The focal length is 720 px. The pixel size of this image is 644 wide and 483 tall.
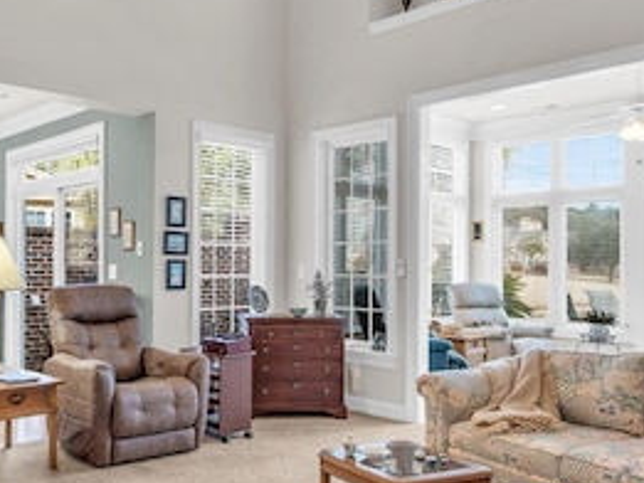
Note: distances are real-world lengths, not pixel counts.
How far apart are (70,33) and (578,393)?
13.0 feet

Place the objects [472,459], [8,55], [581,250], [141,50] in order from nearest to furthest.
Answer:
[472,459], [8,55], [141,50], [581,250]

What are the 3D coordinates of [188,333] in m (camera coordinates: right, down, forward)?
(-1.12, 0.77, 5.82)

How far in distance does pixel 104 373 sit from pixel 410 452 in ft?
6.42

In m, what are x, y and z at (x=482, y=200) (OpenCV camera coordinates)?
(1.85, -0.48, 9.36)

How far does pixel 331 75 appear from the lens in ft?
20.9

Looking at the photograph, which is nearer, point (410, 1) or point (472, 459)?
point (472, 459)

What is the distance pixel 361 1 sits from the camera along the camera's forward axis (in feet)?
20.2

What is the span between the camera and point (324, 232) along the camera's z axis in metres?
6.46

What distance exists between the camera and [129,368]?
16.0 ft

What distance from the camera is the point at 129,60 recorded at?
213 inches

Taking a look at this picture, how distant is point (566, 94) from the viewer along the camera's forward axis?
26.5ft

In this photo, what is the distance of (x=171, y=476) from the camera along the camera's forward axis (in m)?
4.09

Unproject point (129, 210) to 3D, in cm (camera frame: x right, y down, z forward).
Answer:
(-161, -26, 578)

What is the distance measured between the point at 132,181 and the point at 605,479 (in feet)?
13.2

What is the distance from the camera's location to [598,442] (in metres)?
3.58

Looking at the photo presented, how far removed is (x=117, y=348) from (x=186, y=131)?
194 centimetres

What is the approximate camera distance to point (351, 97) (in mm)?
6240

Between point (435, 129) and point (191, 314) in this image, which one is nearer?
point (191, 314)

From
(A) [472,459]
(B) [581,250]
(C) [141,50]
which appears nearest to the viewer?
(A) [472,459]

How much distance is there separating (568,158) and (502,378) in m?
5.28

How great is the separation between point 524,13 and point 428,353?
261cm

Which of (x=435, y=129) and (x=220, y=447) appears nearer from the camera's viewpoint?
(x=220, y=447)
